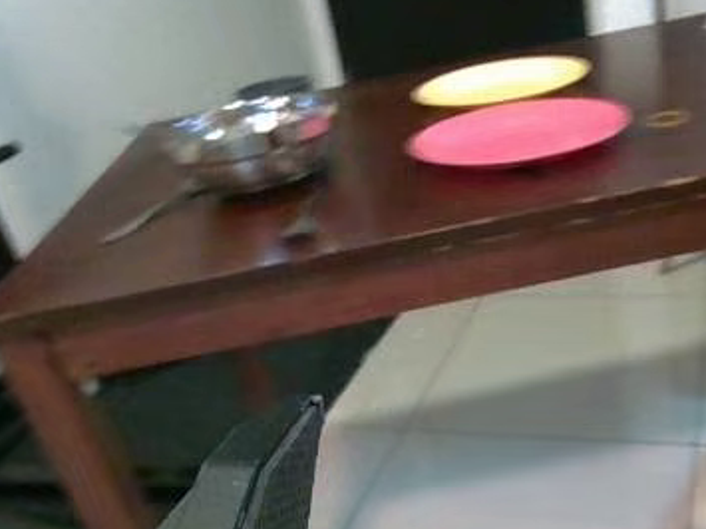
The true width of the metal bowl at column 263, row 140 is 15.4 centimetres.
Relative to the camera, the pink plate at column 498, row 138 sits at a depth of 79.9 centimetres.
